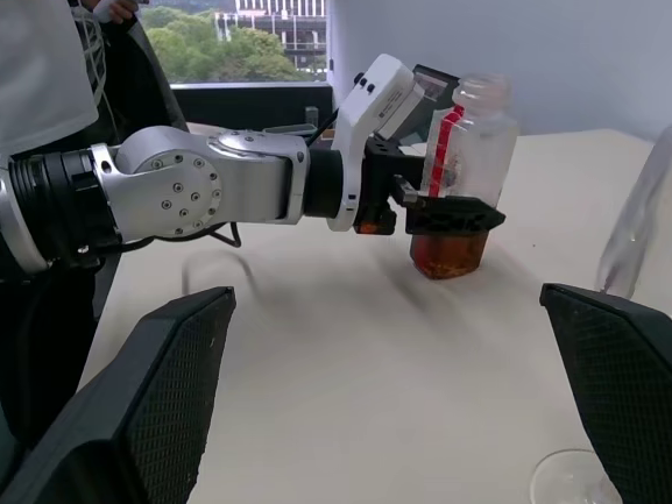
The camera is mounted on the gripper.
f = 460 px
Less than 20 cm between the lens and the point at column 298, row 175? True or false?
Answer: False
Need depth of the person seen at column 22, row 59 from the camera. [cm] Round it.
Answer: 70 cm
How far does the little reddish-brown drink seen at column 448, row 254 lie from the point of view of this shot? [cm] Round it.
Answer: 38 cm
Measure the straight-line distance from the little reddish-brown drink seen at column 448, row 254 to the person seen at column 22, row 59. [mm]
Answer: 717 mm
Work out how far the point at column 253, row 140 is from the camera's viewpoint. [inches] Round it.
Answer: 12 in
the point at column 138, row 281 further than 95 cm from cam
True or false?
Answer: False
